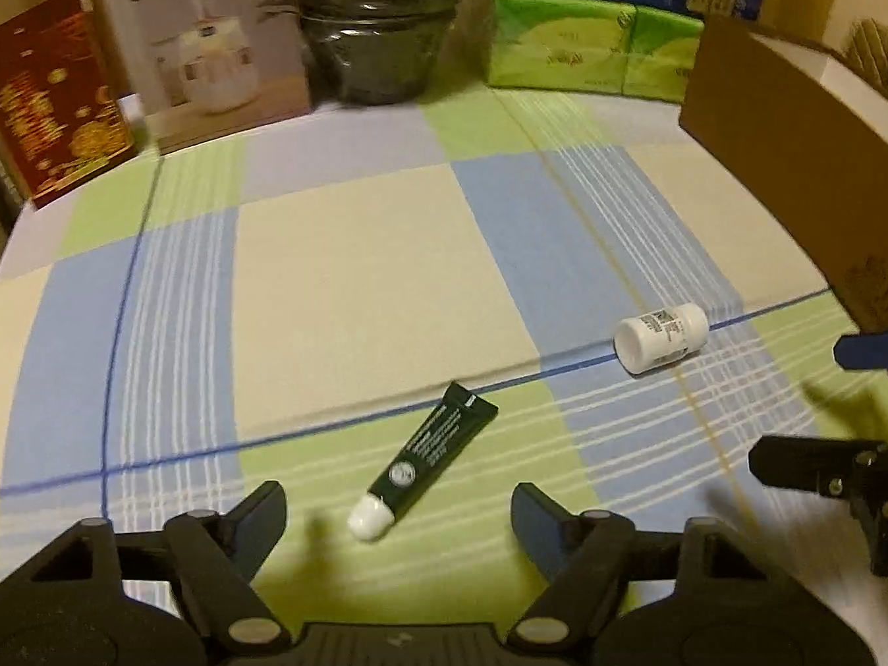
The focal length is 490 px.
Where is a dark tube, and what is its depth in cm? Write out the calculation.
Pixel: (429, 460)
Endpoints: (400, 450), (435, 480)
Span in pixels = sqrt((435 - 400)^2 + (480 - 450)^2) = 46 px
Physical span: about 1.9 cm
Depth = focal length * physical span / span in pixels = 490 * 1.9 / 46 = 20.2 cm
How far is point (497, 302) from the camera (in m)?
0.250
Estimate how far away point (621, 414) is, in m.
0.214
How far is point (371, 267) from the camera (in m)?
0.266
